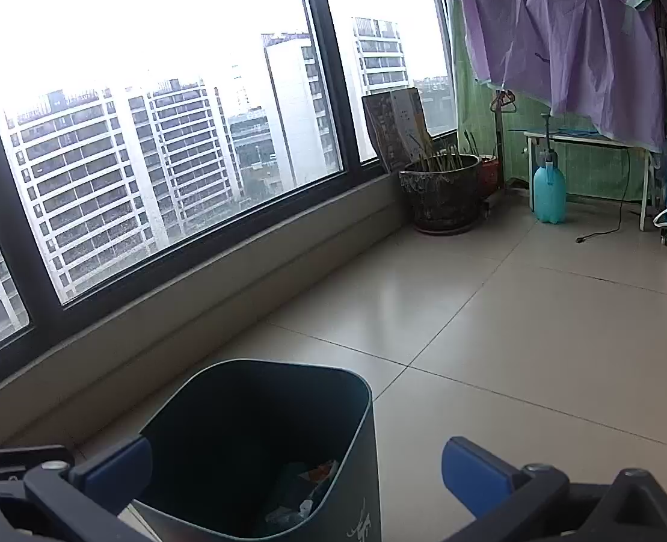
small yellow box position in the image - not in the image
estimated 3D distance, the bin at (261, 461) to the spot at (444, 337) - 601 mm
